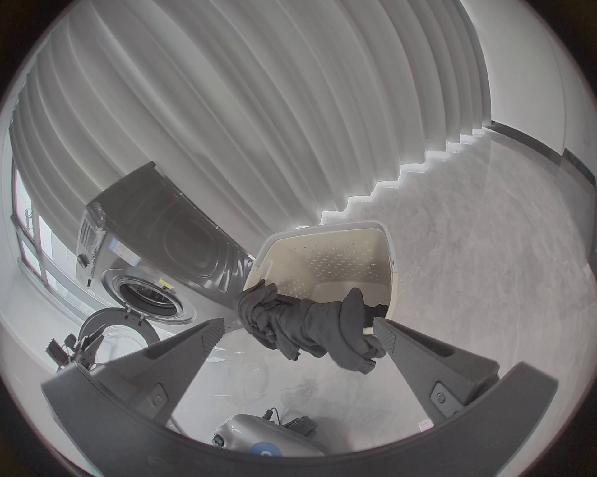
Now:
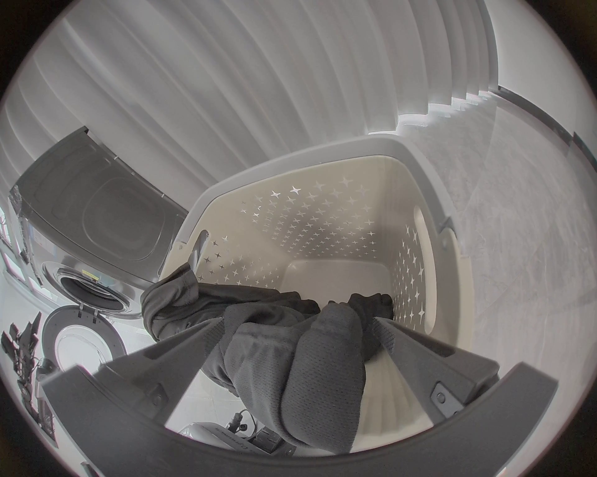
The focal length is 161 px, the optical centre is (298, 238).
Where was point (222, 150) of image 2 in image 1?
[266, 197]
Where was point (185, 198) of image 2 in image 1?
[233, 231]
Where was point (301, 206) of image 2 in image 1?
[332, 248]
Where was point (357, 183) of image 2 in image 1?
[363, 239]
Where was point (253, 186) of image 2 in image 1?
[305, 236]
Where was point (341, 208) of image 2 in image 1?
[355, 250]
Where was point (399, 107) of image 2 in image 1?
[401, 159]
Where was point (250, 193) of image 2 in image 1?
[302, 240]
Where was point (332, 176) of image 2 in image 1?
[351, 235]
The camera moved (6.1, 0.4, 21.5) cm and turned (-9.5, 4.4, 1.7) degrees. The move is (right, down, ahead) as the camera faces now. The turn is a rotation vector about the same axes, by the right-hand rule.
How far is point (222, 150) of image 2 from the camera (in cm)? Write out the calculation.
Same point in image 1: (266, 197)
Lens distortion: too large to triangulate
Depth ≈ 56.0 cm
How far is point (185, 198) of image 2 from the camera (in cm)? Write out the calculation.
Same point in image 1: (233, 231)
Lens distortion: too large to triangulate
Depth ≈ 60.3 cm
